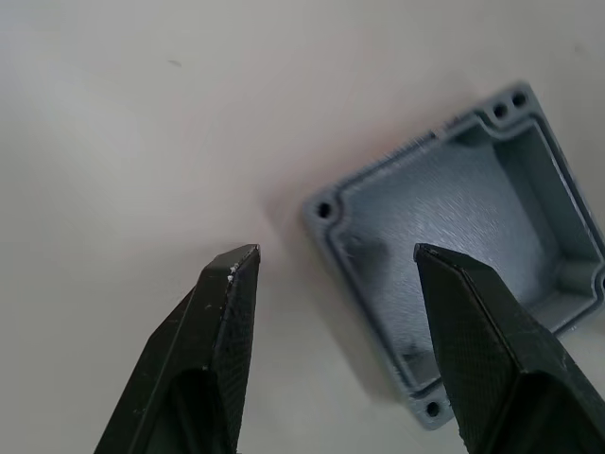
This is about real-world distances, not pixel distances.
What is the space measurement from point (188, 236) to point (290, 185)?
0.031 meters

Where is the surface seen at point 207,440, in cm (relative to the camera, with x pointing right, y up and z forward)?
(-1.6, -3.6, 6.1)

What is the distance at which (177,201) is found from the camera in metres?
0.101

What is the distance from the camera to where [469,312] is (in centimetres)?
6.8

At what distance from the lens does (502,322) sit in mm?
62

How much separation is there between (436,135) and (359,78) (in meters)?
0.028

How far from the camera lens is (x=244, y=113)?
4.10 inches

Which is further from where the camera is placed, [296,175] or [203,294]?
[296,175]

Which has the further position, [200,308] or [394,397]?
[394,397]

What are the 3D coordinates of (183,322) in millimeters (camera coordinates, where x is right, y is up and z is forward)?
(-20, -17, 64)

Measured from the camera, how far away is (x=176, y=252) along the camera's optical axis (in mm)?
100

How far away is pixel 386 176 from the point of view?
102 millimetres

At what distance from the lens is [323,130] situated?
4.17 inches

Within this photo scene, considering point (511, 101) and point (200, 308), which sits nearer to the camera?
point (200, 308)

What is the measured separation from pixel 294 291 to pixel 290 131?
1.76 inches

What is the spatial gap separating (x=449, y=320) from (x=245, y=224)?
2.23 inches

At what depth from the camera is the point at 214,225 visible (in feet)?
0.334

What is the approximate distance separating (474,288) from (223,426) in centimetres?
5.1

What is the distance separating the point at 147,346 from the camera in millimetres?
62

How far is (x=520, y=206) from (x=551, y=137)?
22 mm

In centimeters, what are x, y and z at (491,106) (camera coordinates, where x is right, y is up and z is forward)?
(5.3, 3.3, 10.3)
